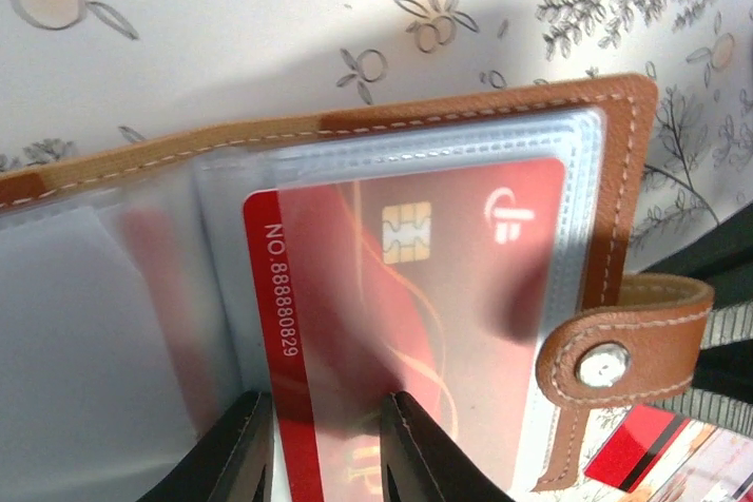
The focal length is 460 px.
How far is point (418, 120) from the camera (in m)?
0.072
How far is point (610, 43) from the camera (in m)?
0.105
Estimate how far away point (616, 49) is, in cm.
10.7
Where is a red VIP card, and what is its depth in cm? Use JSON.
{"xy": [401, 262], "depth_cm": 7.9}
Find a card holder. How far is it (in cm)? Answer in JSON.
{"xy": [130, 207], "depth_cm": 6.9}
